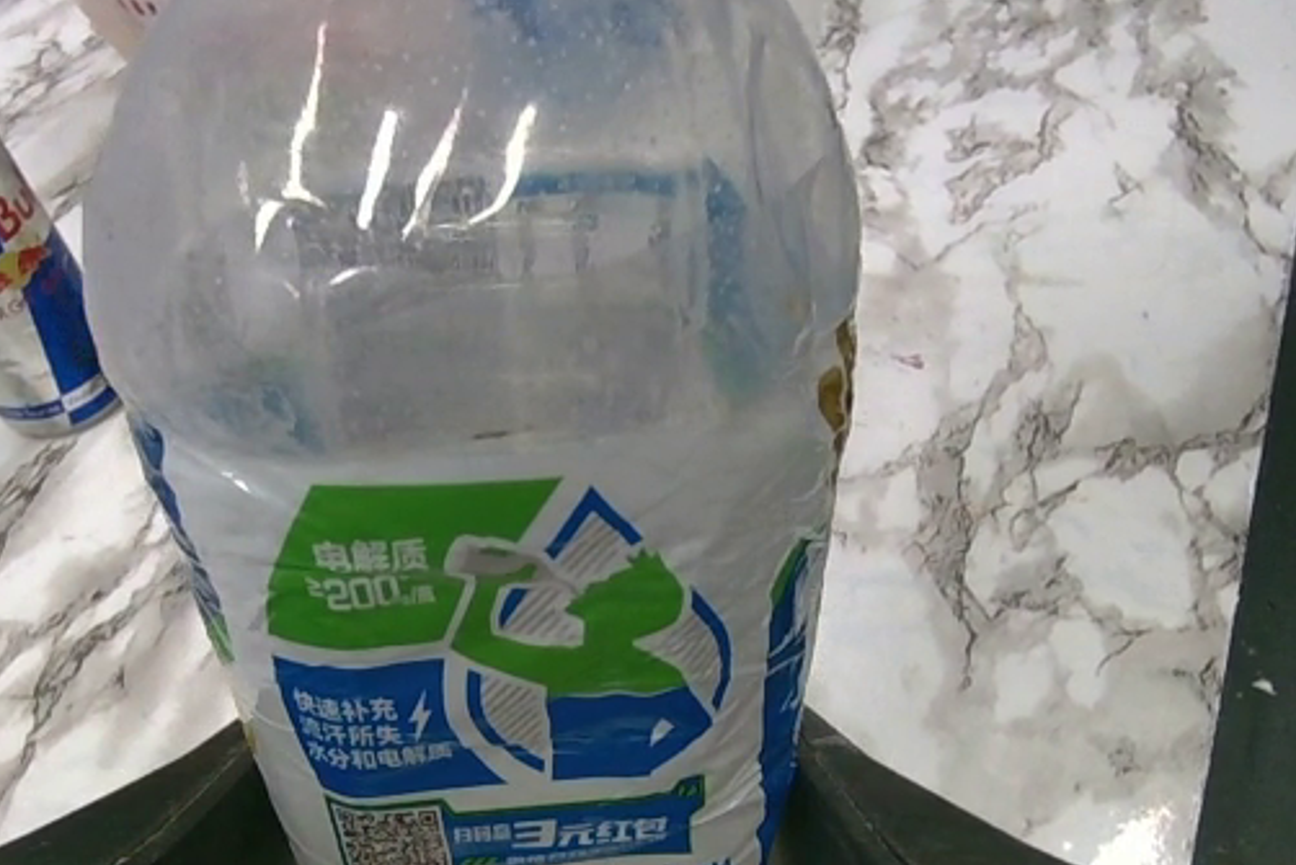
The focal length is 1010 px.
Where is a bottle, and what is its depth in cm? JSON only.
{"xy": [471, 233], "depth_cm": 6.9}
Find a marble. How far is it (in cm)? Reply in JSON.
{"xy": [1080, 117], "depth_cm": 41.7}
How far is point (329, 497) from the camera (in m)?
0.072
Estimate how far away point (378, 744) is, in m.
0.087
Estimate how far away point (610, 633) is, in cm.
8.1
